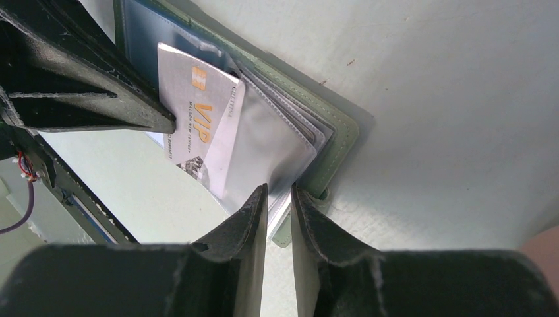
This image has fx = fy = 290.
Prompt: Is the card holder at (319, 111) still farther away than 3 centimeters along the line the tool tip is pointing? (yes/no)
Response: no

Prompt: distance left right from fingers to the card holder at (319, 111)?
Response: To line the gripper up with the card holder at (319, 111), it needs to move 2 centimeters to the right.

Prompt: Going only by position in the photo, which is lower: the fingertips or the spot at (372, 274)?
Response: In the photo, the spot at (372, 274) appears lower than the fingertips.

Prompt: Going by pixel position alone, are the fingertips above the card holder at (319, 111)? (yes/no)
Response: No.

